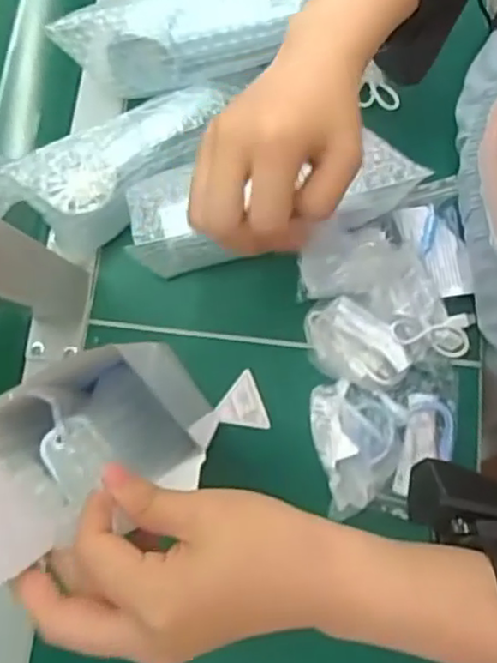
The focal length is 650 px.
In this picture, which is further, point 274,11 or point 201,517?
point 274,11

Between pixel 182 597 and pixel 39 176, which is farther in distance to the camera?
pixel 39 176

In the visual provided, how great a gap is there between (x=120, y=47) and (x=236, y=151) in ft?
0.77

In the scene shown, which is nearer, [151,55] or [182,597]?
[182,597]

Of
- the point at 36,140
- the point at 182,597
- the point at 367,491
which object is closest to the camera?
the point at 182,597

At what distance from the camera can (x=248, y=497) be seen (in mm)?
296

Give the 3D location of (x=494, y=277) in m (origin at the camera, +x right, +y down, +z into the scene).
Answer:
(0.165, -0.039, 0.431)

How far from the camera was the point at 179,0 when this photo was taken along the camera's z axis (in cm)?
42.6

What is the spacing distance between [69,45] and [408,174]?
0.26 meters

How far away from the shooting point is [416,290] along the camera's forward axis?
47.7cm

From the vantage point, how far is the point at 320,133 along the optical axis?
27.3 centimetres

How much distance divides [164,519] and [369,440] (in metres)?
0.21

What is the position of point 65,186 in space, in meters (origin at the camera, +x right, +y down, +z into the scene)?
(-0.127, -0.104, 0.444)

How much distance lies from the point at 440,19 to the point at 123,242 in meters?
0.29

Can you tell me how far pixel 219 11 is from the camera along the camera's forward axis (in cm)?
42.0

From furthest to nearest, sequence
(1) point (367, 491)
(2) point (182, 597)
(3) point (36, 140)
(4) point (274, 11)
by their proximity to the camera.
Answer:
(3) point (36, 140) > (1) point (367, 491) > (4) point (274, 11) > (2) point (182, 597)

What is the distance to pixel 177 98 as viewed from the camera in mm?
457

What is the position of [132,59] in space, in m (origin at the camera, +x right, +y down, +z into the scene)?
(-0.086, -0.201, 0.450)

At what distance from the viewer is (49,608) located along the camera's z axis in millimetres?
279

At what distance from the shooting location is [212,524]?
0.930 feet

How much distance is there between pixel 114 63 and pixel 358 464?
335mm

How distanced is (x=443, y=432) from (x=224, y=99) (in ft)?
0.94

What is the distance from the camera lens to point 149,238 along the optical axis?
43.6 cm
